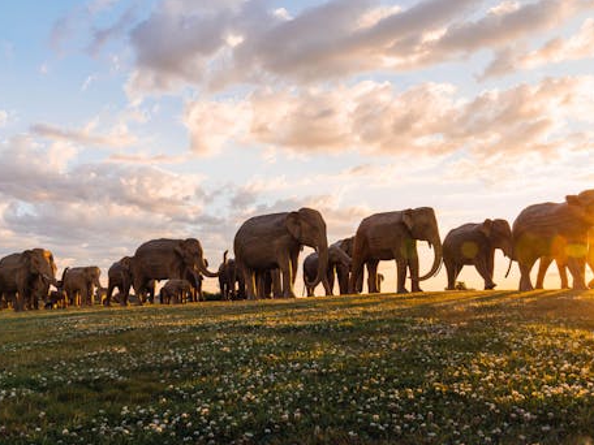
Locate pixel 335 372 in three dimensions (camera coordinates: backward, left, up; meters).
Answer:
(-10.33, -0.81, -3.15)

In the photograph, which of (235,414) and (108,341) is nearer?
(235,414)

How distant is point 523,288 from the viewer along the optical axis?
109 feet

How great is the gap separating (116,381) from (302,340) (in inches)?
218

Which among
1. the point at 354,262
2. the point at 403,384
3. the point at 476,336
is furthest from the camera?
the point at 354,262

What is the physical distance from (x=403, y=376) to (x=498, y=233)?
1502 inches

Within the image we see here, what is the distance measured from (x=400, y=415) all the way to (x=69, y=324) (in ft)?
66.0

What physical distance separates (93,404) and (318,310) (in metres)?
14.8

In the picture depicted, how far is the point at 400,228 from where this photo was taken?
39821 millimetres

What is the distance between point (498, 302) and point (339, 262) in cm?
3433

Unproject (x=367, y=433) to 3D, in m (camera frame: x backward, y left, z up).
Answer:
(-7.13, -1.03, -3.07)

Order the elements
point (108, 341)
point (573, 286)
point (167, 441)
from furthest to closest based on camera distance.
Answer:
point (573, 286), point (108, 341), point (167, 441)

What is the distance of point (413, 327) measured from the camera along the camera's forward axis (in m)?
15.9

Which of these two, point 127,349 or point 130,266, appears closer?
point 127,349

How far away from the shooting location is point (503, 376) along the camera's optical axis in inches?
358

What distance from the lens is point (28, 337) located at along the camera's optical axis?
63.4ft

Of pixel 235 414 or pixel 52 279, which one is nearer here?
pixel 235 414

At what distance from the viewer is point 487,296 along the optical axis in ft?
96.0

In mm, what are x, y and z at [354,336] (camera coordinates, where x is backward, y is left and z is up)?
(-15004, -1763, -3468)

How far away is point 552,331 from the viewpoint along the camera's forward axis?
14.1 meters

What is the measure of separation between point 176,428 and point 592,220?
93.5 ft

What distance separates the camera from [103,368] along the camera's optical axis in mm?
11780

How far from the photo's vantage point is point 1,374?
12041 millimetres
